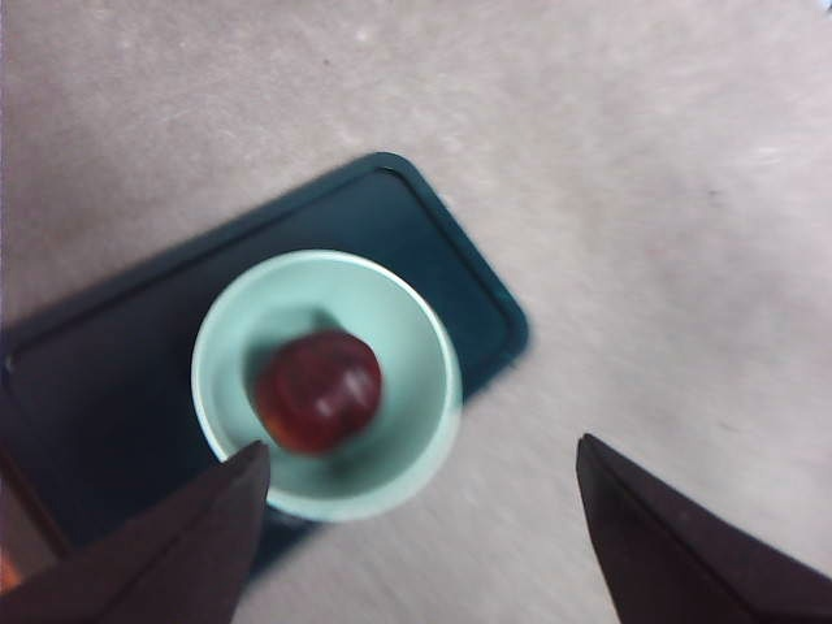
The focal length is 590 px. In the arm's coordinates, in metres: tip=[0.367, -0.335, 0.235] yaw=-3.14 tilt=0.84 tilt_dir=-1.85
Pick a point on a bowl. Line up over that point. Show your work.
Bowl: pixel (429, 341)
Going straight down, the gripper lands at: (310, 533)
Error right in the image ≈ 0.048 m
Error up in the image ≈ 0.090 m
Image right, in the arm's axes = (cos(yaw), sin(yaw)) = (cos(-3.14), sin(-3.14)) = (-1.000, -0.002)
Image up, in the arm's axes = (-sin(yaw), cos(yaw)) = (0.002, -1.000)
Move = error right × image right + error up × image up = 0.048 × (-1.000, -0.002) + 0.090 × (0.002, -1.000) = (-0.048, -0.090) m
New position = tip + move = (0.367, -0.335) + (-0.048, -0.090) = (0.319, -0.425) m
Length of the move = √((-0.048)² + (-0.090)²) = 0.102 m
Lined up before the move (within 0.02 m)? 0.102 ≥ 0.02, so no
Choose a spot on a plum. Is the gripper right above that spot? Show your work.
Plum: pixel (319, 391)
Going straight down, the gripper lands at: (310, 533)
Error right in the image ≈ -0.006 m
Error up in the image ≈ 0.061 m
Image right, in the arm's axes = (cos(yaw), sin(yaw)) = (cos(-3.14), sin(-3.14)) = (-1.000, -0.002)
Image up, in the arm's axes = (-sin(yaw), cos(yaw)) = (0.002, -1.000)
Move = error right × image right + error up × image up = -0.006 × (-1.000, -0.002) + 0.061 × (0.002, -1.000) = (0.006, -0.061) m
New position = tip + move = (0.367, -0.335) + (0.006, -0.061) = (0.373, -0.396) m
Length of the move = √(0.006² + (-0.061)²) = 0.061 m
Lined up (within 0.02 m)? 0.061 ≥ 0.02, so no
